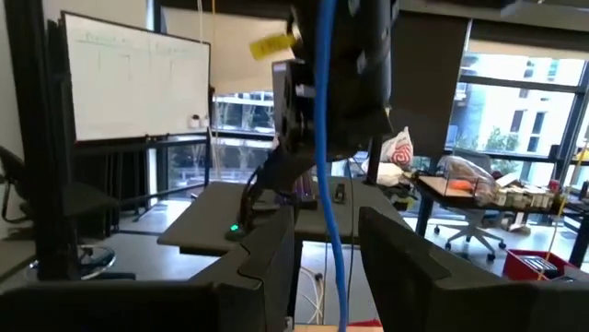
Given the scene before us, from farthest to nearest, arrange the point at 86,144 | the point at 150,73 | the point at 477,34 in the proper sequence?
1. the point at 477,34
2. the point at 150,73
3. the point at 86,144

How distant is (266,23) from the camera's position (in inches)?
121.61

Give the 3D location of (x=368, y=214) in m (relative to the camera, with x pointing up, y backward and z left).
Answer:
(-0.015, -0.097, -0.022)

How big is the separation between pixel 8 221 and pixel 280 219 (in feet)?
7.247

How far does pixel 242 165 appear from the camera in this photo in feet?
11.111

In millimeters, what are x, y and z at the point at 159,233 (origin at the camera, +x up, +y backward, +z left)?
(-613, -2724, 1293)

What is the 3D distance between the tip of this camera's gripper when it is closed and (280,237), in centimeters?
3.6

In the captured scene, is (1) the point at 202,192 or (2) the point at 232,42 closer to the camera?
(1) the point at 202,192

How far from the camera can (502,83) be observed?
11.006ft

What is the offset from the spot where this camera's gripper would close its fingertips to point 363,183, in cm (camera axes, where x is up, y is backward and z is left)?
(-5.5, -126.3, -28.0)

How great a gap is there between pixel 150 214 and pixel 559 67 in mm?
4795

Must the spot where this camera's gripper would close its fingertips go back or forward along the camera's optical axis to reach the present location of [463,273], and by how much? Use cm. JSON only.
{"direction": "back", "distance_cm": 4.9}

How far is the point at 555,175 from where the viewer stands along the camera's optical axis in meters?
3.496

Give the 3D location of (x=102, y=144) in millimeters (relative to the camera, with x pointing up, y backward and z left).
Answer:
(183, -2377, 1592)

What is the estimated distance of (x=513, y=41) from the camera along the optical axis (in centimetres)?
323.5

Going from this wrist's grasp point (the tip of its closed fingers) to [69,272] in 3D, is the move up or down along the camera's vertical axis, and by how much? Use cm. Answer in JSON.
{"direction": "down", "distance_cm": 16.9}

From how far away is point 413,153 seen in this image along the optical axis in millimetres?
3302

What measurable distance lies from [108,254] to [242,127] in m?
1.758

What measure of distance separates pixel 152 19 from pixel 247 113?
1.313 m

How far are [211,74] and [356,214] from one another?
2.681 m

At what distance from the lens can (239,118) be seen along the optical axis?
3295 millimetres

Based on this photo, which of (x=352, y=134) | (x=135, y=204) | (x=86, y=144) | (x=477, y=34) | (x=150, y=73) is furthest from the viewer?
(x=477, y=34)

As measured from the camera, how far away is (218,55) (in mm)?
3125

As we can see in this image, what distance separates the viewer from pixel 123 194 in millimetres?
2737

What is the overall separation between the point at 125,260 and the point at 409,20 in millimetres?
3455

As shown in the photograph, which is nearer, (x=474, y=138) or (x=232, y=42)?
(x=232, y=42)

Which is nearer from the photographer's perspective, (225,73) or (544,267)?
(544,267)
